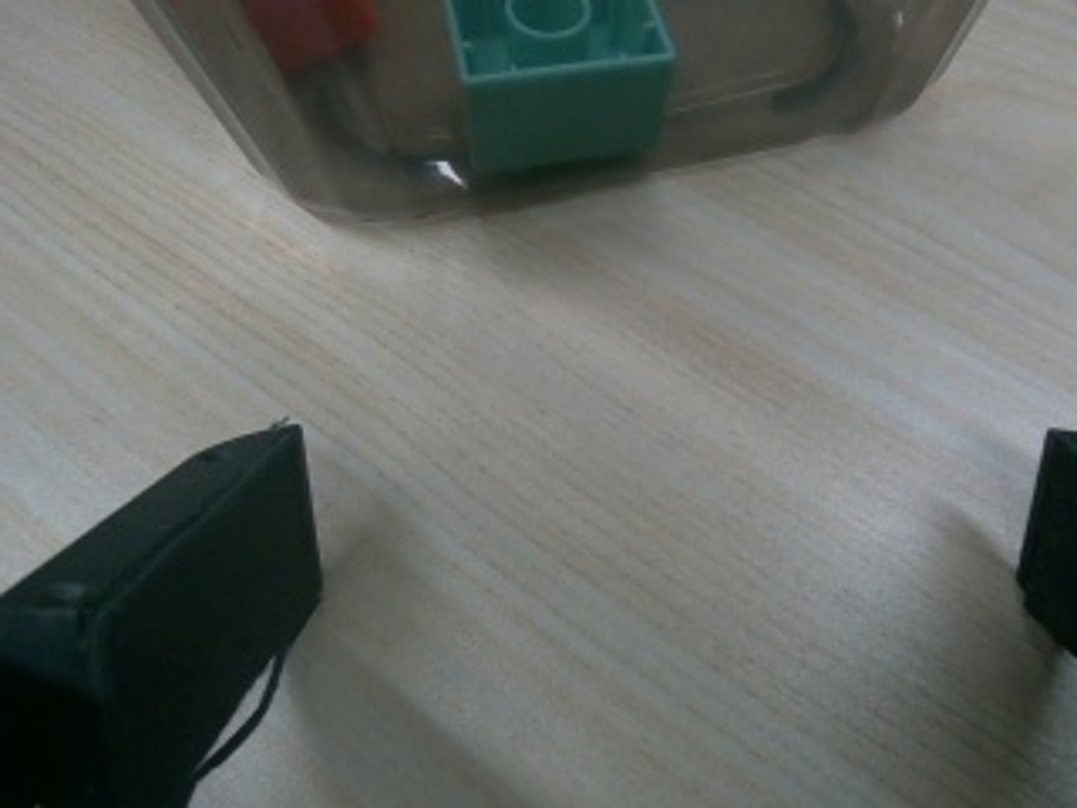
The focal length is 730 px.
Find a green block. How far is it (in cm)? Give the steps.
Pixel: (563, 58)
Opposite edges: (466, 85), (668, 85)
Span in pixels = 668 - 466 = 202 px
Actual span: about 2.9 cm
Distance from the camera = focal length * actual span / span in pixels = 730 * 2.9 / 202 = 10.5 cm
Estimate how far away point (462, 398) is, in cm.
11.0
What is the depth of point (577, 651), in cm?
9.3
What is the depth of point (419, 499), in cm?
10.2
